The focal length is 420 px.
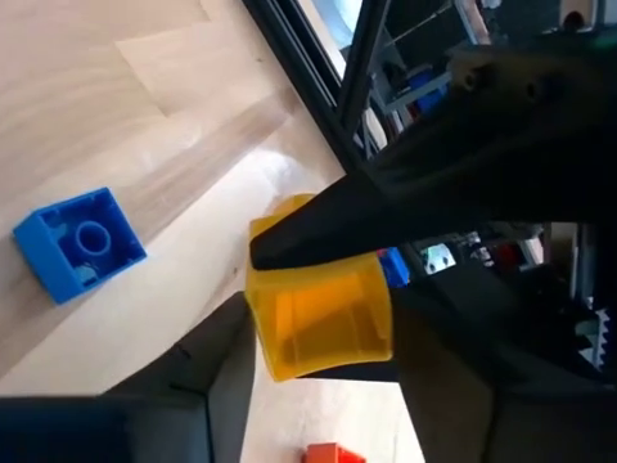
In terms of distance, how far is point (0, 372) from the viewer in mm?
122

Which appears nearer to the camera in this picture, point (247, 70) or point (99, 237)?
point (99, 237)

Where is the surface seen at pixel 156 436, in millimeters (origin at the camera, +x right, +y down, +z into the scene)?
(-16, 22, 42)

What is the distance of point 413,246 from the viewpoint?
0.452m

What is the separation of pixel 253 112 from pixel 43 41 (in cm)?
15.0

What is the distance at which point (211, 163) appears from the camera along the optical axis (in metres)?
0.242

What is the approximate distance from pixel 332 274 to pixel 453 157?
0.040 meters

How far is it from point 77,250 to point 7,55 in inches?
3.52

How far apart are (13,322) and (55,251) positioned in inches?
1.12

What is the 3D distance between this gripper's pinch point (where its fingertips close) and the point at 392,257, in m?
0.256

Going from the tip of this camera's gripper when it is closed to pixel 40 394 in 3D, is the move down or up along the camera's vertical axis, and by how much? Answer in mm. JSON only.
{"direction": "down", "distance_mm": 34}

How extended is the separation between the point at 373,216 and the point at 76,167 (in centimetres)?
13.7

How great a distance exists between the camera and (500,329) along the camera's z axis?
0.388ft

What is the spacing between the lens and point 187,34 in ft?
0.863

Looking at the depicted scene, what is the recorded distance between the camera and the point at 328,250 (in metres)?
0.094

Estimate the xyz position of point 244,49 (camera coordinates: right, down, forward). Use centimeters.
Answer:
(-5.0, -14.2, 32.2)

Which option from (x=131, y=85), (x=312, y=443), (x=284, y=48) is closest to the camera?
(x=131, y=85)

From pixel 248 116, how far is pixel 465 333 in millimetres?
246

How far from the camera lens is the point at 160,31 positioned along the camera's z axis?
241 mm

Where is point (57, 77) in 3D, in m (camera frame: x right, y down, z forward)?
(-0.109, -0.067, 0.172)

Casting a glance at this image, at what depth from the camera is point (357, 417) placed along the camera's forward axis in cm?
28.6

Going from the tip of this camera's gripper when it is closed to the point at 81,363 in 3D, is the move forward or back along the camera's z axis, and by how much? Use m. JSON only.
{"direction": "forward", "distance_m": 0.034}

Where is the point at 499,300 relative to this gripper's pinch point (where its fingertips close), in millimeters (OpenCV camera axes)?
(55, 1, 18)

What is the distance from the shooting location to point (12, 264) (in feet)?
0.440

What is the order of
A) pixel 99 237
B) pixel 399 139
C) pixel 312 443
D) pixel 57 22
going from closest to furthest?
pixel 399 139, pixel 99 237, pixel 57 22, pixel 312 443

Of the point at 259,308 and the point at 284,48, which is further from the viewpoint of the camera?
the point at 284,48

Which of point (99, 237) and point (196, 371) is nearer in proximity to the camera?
point (196, 371)
